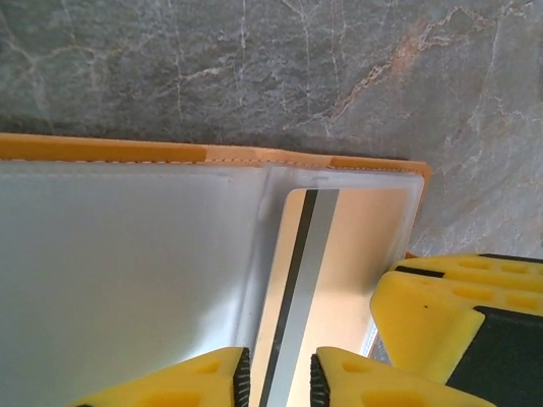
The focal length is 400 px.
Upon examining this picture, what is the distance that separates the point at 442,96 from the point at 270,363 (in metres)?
0.114

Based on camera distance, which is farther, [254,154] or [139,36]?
[254,154]

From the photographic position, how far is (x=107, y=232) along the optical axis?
78 millimetres

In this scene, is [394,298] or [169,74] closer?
[169,74]

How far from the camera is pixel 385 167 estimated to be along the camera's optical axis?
0.459 ft

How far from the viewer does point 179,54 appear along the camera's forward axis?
3.22 inches

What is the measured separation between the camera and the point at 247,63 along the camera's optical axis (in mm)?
93

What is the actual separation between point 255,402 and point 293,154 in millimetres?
75

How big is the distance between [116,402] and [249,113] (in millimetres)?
67

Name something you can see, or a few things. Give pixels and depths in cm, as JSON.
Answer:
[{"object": "pocket", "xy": [346, 246], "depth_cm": 12.2}]

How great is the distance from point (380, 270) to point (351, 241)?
25 millimetres

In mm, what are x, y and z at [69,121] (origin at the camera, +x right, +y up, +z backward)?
(-37, 15, -73)

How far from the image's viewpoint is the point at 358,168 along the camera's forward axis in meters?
0.128

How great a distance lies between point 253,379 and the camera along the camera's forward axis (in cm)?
11.5

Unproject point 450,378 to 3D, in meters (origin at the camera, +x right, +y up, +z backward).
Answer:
(0.048, -0.046, -0.103)

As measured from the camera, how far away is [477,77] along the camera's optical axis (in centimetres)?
16.3

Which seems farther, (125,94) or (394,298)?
(394,298)

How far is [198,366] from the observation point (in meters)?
0.078
